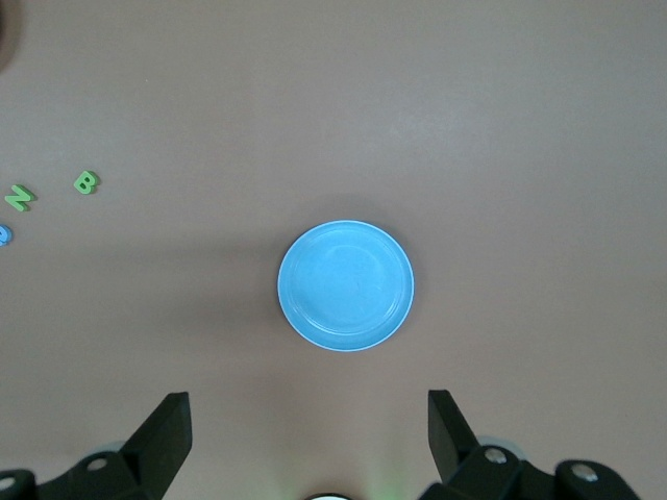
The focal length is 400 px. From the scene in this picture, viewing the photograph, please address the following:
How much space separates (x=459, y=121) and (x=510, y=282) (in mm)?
248

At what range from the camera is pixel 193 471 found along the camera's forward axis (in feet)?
2.223

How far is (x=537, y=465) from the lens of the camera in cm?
65.2

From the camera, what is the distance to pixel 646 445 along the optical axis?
640 millimetres

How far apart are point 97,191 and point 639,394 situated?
0.887m

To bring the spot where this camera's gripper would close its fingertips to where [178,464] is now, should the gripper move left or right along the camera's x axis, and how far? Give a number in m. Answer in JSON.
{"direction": "left", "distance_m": 0.043}

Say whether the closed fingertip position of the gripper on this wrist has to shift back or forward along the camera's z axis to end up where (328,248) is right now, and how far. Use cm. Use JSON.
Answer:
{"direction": "forward", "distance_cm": 43.0}

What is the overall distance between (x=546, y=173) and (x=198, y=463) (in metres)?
0.715

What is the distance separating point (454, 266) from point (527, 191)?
0.148 metres

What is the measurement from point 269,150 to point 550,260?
44.2cm

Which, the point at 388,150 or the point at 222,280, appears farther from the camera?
the point at 222,280

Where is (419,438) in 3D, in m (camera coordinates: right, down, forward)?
(0.135, 0.303, 0.651)

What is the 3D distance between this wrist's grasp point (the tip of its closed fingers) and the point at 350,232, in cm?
43.2

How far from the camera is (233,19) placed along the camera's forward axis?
54.7cm

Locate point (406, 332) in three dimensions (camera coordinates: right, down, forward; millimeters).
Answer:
(109, 125, 619)

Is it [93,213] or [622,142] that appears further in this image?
[93,213]

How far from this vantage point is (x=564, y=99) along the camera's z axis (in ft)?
1.807

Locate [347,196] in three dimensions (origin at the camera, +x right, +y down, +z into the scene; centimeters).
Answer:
(1.7, -8.0, 58.6)

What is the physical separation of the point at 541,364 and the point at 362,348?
282mm

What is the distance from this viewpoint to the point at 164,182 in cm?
59.1

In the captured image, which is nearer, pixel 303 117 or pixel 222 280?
pixel 303 117

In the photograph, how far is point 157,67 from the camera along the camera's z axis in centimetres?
56.2

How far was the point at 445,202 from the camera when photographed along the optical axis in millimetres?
582

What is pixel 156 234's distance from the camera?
23.84 inches

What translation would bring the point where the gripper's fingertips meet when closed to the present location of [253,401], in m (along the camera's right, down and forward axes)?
(-0.122, 0.183, 0.486)
